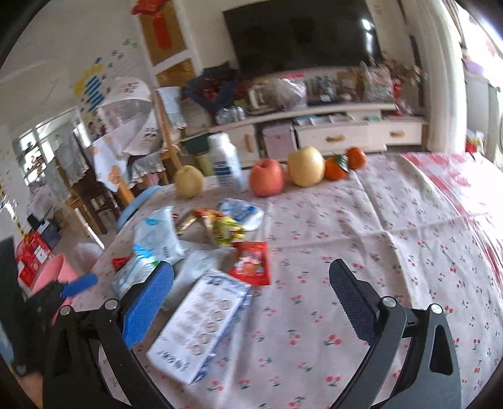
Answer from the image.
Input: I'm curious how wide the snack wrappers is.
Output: 0.044 meters
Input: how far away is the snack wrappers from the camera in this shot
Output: 0.247 meters
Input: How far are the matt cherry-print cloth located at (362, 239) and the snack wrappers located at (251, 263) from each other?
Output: 0.158 meters
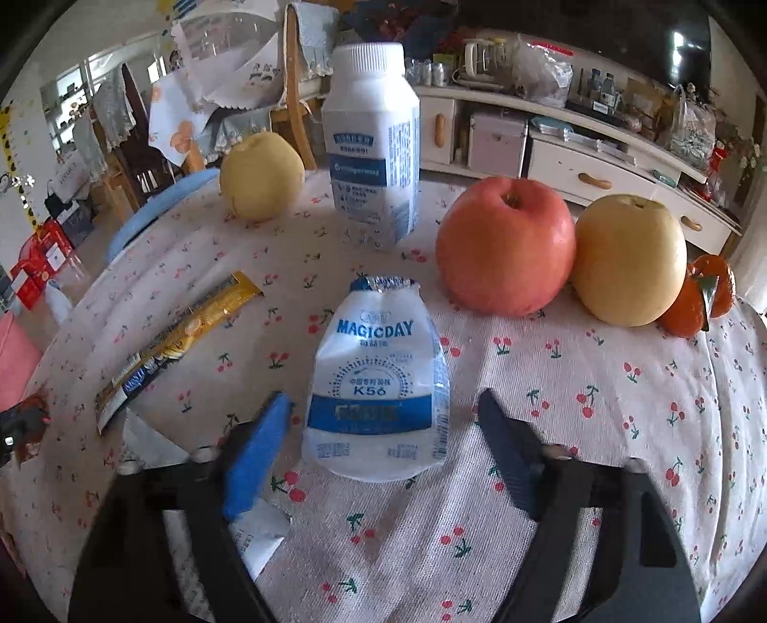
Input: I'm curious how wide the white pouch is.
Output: 0.056 meters
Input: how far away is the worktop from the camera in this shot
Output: 0.112 meters
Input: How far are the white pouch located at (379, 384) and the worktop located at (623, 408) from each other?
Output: 0.129 meters
